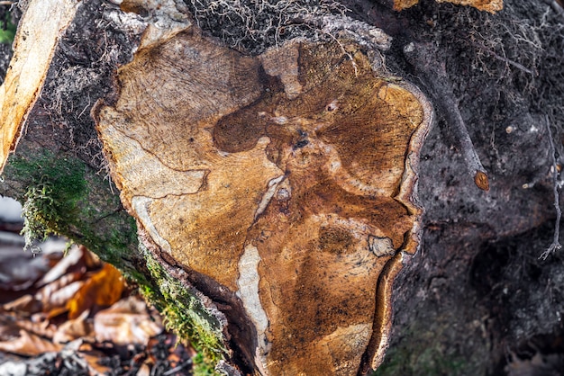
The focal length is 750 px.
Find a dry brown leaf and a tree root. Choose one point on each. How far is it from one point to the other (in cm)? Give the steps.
Dry brown leaf: pixel (126, 323), depth ~ 93.2 cm
Tree root: pixel (447, 105), depth ~ 63.4 cm
Difference in the image plane ~ 40.9 cm
Depth difference = 93.2 - 63.4 = 29.8 cm
Distance = sqrt(difference in the image plane**2 + depth difference**2) = sqrt(40.9**2 + 29.8**2) = 50.6 cm
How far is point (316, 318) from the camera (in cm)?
58.7
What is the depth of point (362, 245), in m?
0.587
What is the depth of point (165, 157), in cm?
55.8
